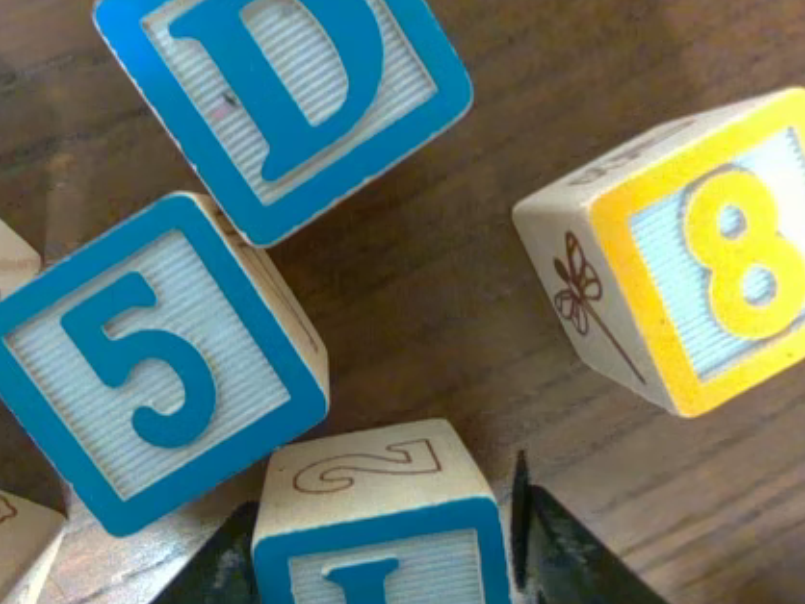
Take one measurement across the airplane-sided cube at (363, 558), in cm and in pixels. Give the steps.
Real size ≈ 2.8 cm
Edges: (257, 572), (502, 541)
Size in the image = √((502 - 257)² + (572 - 541)²) = 247 px
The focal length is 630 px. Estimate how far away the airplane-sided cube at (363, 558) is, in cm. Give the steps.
Depth = focal length · real size / size in the image = 630 · 2.8 / 247 = 7.1 cm
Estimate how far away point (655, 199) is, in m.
0.07
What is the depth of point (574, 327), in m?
0.10
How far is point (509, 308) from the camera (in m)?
0.10
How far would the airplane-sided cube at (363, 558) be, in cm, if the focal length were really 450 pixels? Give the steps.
Depth = focal length · real size / size in the image = 450 · 2.8 / 247 = 5.1 cm
